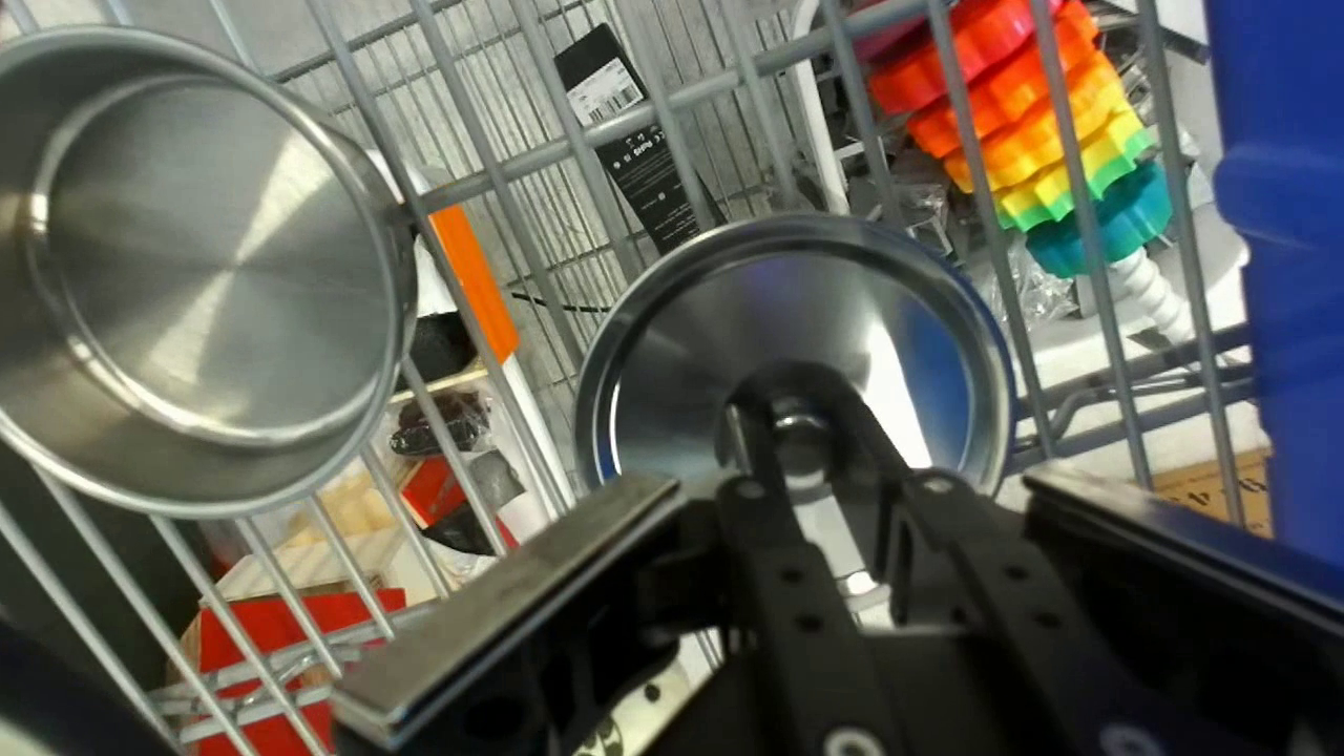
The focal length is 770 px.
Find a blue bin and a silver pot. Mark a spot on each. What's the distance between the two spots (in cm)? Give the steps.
Blue bin: pixel (1290, 315), depth ≈ 19.4 cm
Silver pot: pixel (200, 272), depth ≈ 17.6 cm
Difference across the image ≈ 26.4 cm
Depth difference = 19.4 − 17.6 = 1.8 cm
Total distance = √(difference across the image² + depth difference²) = √(26.4² + 1.8²) = 26.5 cm
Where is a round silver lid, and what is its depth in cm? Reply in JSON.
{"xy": [681, 348], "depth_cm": 18.6}
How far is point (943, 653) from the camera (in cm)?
9.4
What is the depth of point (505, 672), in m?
0.09
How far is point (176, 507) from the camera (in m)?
0.17
